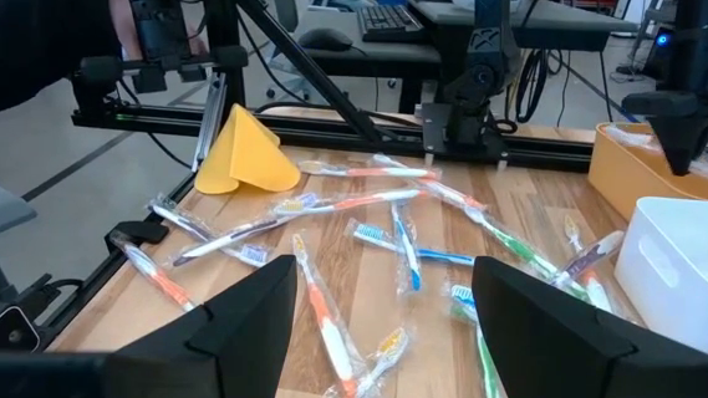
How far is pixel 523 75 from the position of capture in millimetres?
1387

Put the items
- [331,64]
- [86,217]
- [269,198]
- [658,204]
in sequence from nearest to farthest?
[658,204], [269,198], [331,64], [86,217]

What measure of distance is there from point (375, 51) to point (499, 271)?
2.989 feet

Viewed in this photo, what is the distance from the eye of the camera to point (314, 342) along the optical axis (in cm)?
32.5

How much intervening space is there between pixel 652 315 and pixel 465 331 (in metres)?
0.160

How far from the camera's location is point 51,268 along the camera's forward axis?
1.589m

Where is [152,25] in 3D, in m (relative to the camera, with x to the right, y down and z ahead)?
(-0.199, -0.171, 0.394)

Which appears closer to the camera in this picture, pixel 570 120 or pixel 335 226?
pixel 335 226

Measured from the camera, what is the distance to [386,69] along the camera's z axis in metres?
0.937

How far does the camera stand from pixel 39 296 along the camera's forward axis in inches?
12.25

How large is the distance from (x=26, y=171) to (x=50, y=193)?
0.353m

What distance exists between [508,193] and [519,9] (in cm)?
69.5

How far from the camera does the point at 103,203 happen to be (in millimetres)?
1981

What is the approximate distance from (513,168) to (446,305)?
312 mm

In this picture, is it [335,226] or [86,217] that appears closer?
[335,226]

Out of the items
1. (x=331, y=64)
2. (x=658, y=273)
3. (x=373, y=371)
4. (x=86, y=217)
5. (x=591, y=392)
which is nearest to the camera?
(x=591, y=392)

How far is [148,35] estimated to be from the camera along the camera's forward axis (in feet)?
1.296

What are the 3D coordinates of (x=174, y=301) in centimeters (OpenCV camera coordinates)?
(-15.9, 9.1, 35.3)

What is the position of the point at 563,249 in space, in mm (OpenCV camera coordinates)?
(228, 55, 441)

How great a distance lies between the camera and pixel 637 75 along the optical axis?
4499 millimetres

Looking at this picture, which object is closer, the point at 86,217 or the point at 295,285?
the point at 295,285

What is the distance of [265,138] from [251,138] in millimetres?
20

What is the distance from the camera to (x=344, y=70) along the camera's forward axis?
3.074 feet
